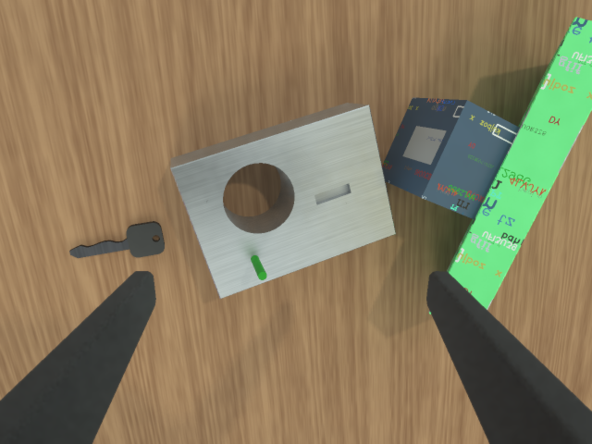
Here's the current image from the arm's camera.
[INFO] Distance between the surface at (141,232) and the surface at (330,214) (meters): 0.10
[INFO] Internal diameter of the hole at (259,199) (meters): 0.04
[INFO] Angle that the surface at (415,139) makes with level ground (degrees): 90
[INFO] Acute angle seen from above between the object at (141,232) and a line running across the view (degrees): 6
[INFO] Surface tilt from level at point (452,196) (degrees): 0
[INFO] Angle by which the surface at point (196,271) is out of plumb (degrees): 90
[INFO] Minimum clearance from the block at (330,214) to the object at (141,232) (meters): 0.02
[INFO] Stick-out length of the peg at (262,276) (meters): 0.02
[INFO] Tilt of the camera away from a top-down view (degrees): 22
